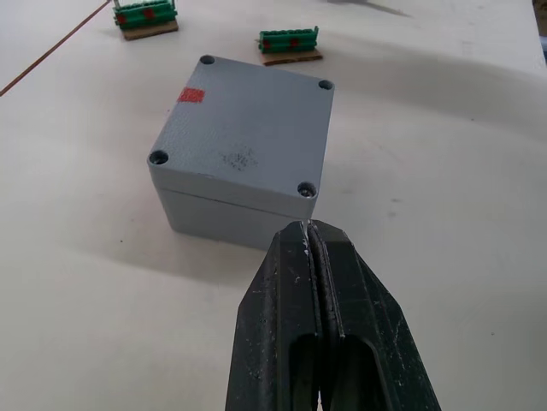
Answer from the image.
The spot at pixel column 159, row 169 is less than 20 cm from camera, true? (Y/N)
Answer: Y
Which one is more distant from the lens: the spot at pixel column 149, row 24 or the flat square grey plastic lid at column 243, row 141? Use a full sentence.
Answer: Between the spot at pixel column 149, row 24 and the flat square grey plastic lid at column 243, row 141, the one lying at greater depth is the spot at pixel column 149, row 24.
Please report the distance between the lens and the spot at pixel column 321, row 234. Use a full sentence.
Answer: From where the picture was taken, the spot at pixel column 321, row 234 is about 8.0 cm away.
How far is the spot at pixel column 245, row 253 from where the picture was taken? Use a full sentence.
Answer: The distance from the camera to the spot at pixel column 245, row 253 is 17.9 cm.
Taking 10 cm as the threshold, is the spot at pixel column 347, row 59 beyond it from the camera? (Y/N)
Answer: Y
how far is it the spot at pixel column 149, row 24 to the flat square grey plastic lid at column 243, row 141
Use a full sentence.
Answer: Going straight from the spot at pixel column 149, row 24 to the flat square grey plastic lid at column 243, row 141 covers 19.4 cm.
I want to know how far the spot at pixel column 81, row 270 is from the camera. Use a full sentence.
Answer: The spot at pixel column 81, row 270 appears at a camera distance of 16.7 cm.
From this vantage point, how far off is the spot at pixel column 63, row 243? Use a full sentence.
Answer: The range from the camera to the spot at pixel column 63, row 243 is 17.4 cm.
